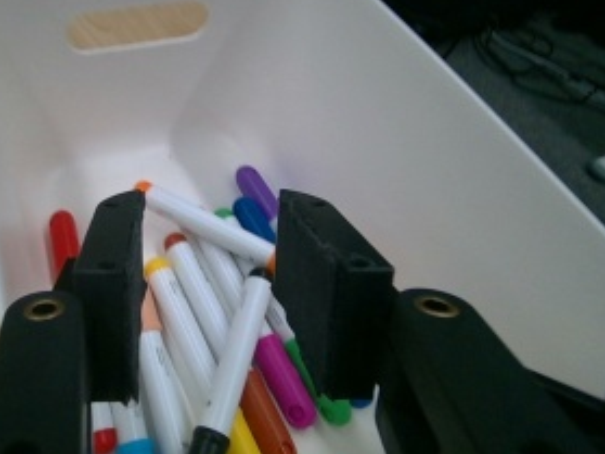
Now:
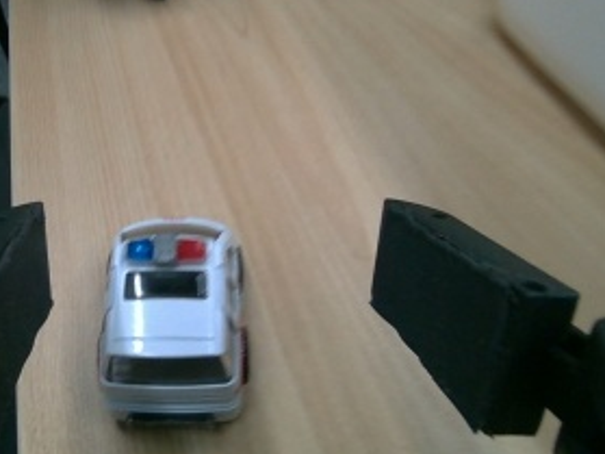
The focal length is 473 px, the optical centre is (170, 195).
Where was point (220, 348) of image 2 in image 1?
out of view
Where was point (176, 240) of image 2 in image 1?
out of view
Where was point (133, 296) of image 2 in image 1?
out of view
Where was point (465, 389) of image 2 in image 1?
on the gripper
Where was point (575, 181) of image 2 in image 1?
hidden
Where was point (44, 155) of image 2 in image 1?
out of view
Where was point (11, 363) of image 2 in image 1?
on the gripper
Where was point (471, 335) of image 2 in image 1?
on the gripper
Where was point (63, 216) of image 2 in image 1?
out of view
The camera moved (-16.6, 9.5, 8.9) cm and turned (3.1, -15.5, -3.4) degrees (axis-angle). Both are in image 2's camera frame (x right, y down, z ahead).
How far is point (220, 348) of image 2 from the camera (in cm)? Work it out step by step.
In image 1: out of view, so can't triangulate
Depth by eye ≈ 11.0 cm
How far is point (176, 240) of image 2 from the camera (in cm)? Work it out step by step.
In image 1: out of view, so can't triangulate
Depth by eye ≈ 12.2 cm
